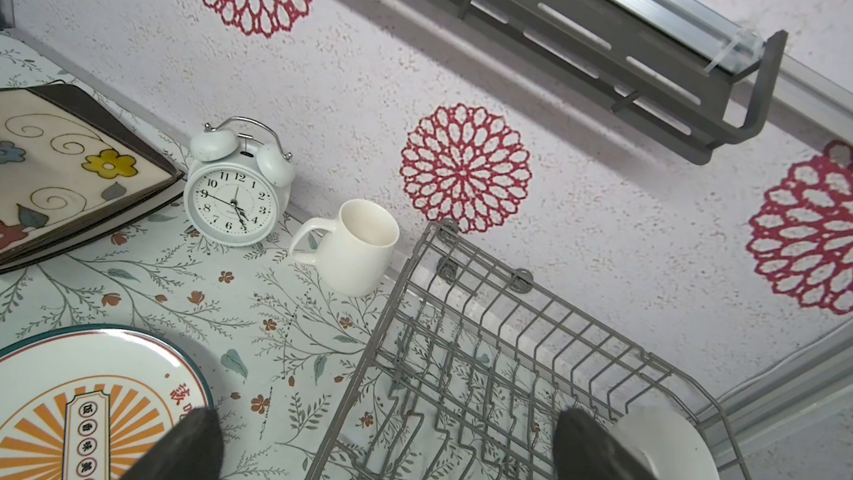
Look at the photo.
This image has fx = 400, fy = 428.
How far should the hand move laterally to line up with the round sunburst plate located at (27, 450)?
Options: 24.6 centimeters left | 24.6 centimeters right
24.6 centimeters left
Tell me how much farther the gripper must advance to line up with the round sunburst plate.
Options: 3.8 centimeters | 6.4 centimeters | 10.8 centimeters
10.8 centimeters
